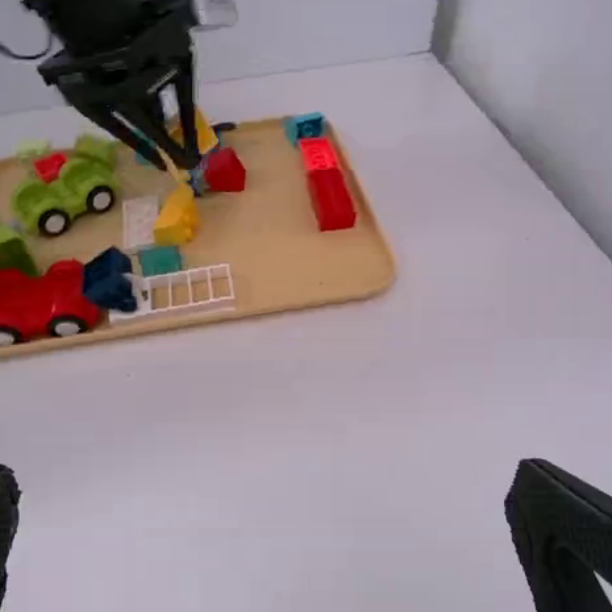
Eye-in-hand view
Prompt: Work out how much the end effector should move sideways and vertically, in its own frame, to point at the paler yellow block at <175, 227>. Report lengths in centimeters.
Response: Go 7.6 cm left and 6.0 cm down.

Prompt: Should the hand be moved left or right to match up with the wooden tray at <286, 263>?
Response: Going by the photo, right.

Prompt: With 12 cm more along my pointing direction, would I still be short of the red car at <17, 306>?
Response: Yes

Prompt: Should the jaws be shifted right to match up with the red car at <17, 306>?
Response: No

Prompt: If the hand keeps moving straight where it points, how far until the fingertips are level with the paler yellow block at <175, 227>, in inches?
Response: About 13.8 in along the axis.

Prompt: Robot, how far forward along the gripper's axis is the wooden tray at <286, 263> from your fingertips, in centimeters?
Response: The wooden tray at <286, 263> is 33.8 cm ahead.

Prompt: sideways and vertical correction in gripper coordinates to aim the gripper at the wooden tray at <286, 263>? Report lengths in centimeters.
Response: The gripper should go 1.7 cm right and 8.9 cm down.

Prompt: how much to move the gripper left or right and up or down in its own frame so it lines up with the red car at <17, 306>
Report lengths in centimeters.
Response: The alignment correction needed for the red car at <17, 306> in the tool frame is 18.3 cm left and 9.5 cm down.

